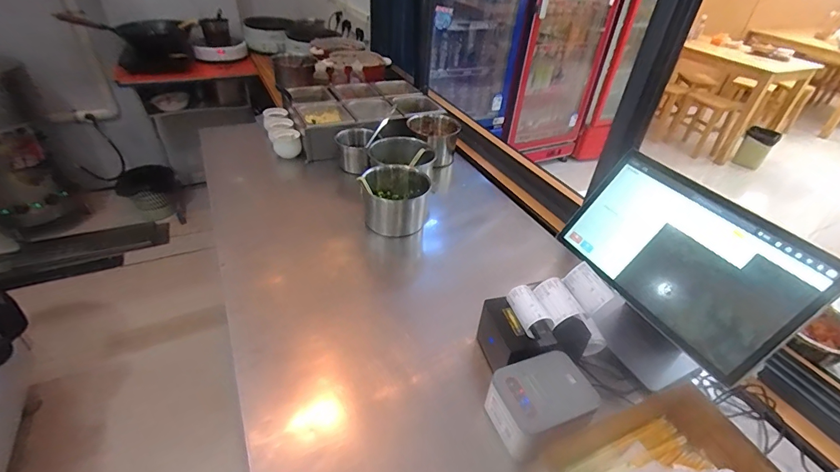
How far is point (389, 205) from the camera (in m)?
1.022
